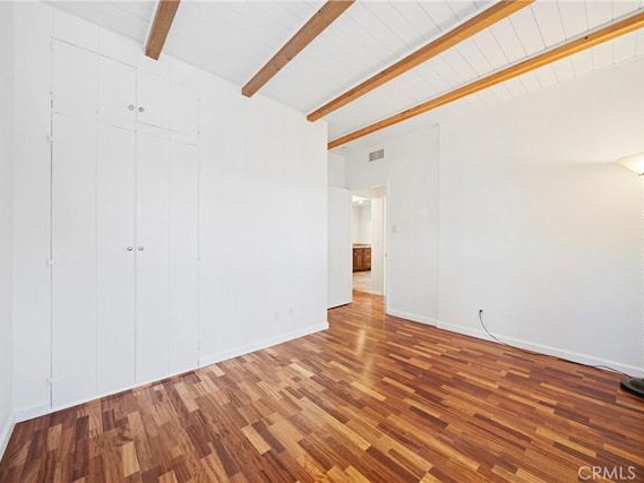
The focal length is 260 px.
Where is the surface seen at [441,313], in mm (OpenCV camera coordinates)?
(1792, 1085, 3885)

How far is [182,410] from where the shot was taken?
6.67 feet

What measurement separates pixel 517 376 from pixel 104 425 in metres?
3.51

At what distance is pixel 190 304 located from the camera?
2.65 m

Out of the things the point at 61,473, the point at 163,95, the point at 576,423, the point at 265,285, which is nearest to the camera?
the point at 61,473

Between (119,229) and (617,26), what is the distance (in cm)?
438

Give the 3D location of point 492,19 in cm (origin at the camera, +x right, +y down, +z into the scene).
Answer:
(127, -164, 193)

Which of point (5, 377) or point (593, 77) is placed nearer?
point (5, 377)

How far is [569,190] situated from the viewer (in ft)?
9.33

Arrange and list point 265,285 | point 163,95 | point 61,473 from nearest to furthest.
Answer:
point 61,473 → point 163,95 → point 265,285

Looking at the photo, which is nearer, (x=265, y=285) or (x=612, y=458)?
(x=612, y=458)

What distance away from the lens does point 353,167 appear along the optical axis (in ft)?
17.5

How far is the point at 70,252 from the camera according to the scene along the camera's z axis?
2042 mm

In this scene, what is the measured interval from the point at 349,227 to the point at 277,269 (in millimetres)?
2222

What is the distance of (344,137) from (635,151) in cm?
343

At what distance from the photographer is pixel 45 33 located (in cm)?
195

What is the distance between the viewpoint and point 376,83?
2.79 meters

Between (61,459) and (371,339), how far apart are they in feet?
9.56

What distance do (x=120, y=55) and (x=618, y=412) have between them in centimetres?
496

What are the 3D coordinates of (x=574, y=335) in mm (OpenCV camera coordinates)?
(2733, 1019, 2814)

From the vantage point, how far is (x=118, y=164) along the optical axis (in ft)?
7.37

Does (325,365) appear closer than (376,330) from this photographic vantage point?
Yes

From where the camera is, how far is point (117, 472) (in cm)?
148
